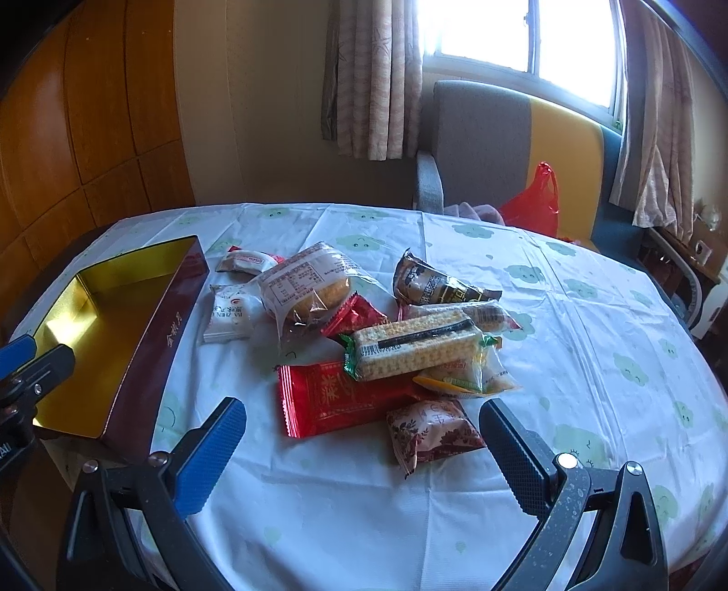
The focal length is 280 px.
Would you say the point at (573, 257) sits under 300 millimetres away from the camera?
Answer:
no
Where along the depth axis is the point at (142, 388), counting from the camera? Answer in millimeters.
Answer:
167
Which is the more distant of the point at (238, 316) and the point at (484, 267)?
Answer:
point at (484, 267)
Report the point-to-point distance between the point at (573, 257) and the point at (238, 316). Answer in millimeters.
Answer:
532
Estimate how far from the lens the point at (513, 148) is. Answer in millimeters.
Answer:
798
